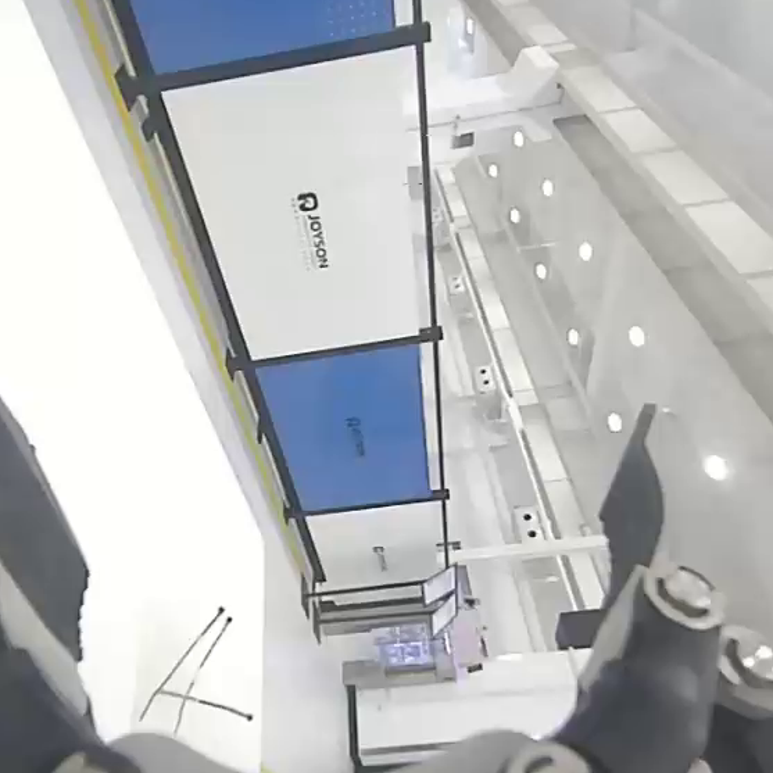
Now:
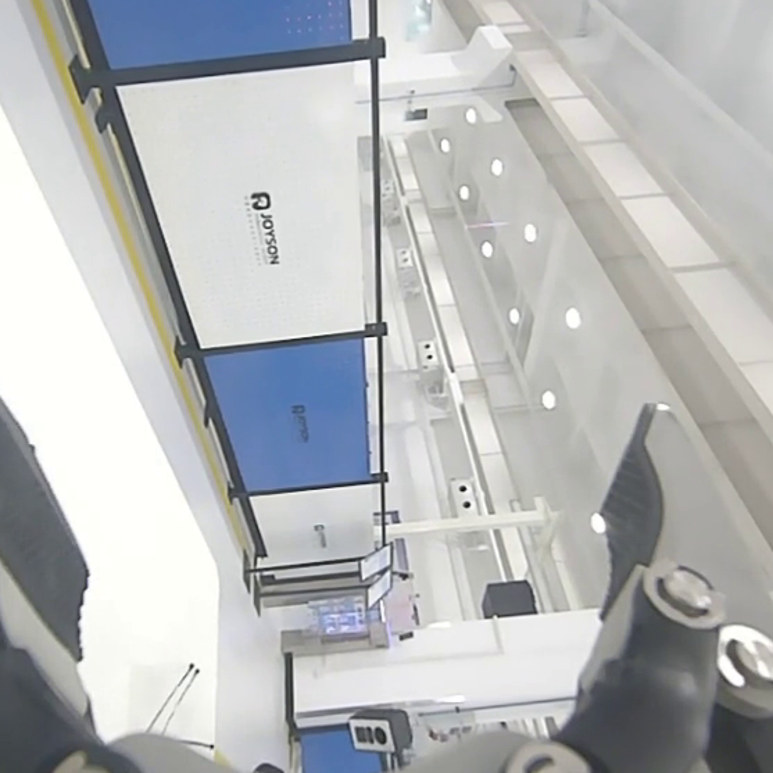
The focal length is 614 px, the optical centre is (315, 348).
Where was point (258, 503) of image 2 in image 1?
[315, 523]
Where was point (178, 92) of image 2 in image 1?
[222, 94]
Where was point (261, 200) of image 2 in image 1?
[308, 201]
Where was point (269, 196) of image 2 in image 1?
[316, 196]
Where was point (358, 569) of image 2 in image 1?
[421, 594]
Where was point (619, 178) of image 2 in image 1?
[679, 187]
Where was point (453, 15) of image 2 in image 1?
[496, 42]
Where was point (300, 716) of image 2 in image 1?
[365, 754]
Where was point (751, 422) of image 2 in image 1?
out of view
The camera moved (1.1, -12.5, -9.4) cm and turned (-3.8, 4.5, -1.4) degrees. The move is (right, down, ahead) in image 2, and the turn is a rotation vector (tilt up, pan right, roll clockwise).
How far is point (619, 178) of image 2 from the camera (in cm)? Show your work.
Match in image 1: (679, 187)
Lens distortion: small
Corrected for the turn = (679, 187) rotated by (3.8, -4.5, 1.4) degrees = (627, 159)
Disparity in y = 159 - 178 = -19 px
Pixels from centre = 159 - 348 = -189 px
Depth = (focal length * move down - pixels from centre * move ahead) / disparity = (614 * (-12.5) - (-189) * (-9.4)) / (-19) = (-7675 - 1776.6) / (-19) = -9451.6 / (-19) = 497.5 cm
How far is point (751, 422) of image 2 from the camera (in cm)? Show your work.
Match in image 1: out of view, so can't triangulate
Depth: about 415.9 cm
